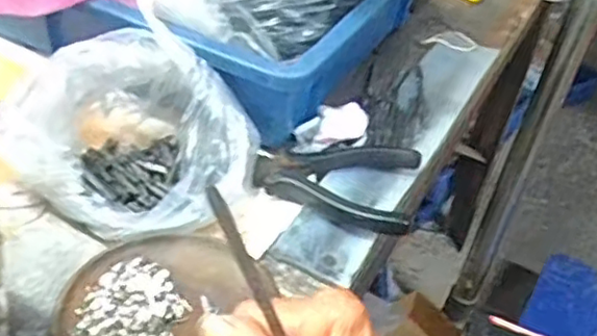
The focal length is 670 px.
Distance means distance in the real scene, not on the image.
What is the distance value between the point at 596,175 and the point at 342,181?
1282 millimetres

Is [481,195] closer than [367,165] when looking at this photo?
No

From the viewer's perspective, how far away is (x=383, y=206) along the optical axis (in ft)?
1.475

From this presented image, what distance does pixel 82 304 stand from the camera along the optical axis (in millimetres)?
343

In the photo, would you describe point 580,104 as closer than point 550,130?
No

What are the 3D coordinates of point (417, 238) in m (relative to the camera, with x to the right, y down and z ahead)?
(0.236, 0.141, 1.344)

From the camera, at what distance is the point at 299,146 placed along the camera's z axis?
18.88 inches

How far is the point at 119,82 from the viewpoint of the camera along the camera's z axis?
0.412 metres

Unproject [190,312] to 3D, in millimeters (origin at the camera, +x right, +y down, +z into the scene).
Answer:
(-58, 77, 358)

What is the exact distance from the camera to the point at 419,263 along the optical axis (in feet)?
4.285

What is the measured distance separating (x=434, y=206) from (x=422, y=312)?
0.820ft

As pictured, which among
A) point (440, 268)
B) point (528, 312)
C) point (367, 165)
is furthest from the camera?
point (440, 268)

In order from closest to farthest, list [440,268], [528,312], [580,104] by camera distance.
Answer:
[528,312] < [440,268] < [580,104]

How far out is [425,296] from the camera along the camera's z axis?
3.943 feet

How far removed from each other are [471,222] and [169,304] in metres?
1.081

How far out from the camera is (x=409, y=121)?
50.7cm

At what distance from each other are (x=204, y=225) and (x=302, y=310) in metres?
0.141

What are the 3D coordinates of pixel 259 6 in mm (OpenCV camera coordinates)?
(-28, -118, 487)

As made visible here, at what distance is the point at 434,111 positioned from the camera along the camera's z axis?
1.709 ft

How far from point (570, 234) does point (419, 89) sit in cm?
102.1

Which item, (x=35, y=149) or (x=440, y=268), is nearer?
(x=35, y=149)

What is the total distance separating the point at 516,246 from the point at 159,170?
3.567ft

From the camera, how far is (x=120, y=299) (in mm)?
348
